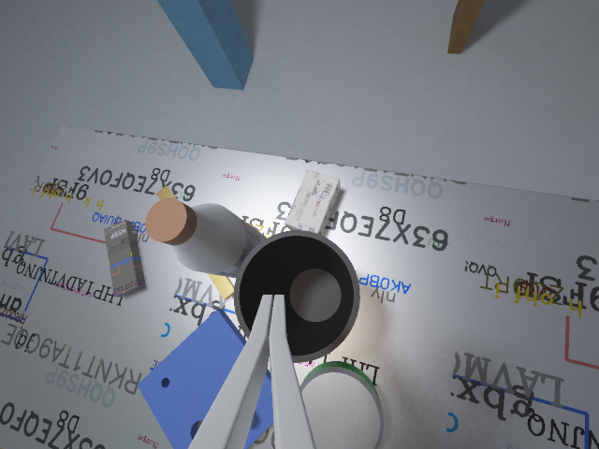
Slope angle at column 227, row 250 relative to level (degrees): 66°
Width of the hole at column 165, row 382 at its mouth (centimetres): 1.0 cm
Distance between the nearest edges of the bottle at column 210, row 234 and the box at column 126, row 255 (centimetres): 11.9 cm
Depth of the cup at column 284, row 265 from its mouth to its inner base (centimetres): 12.4 cm
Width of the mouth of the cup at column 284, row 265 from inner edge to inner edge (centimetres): 8.5 cm
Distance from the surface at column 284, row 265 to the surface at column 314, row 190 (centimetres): 9.7 cm
